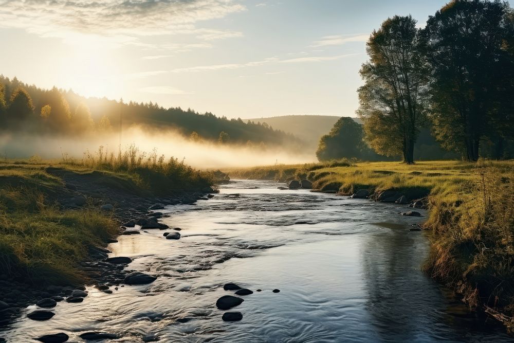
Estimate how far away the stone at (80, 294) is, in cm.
975.0
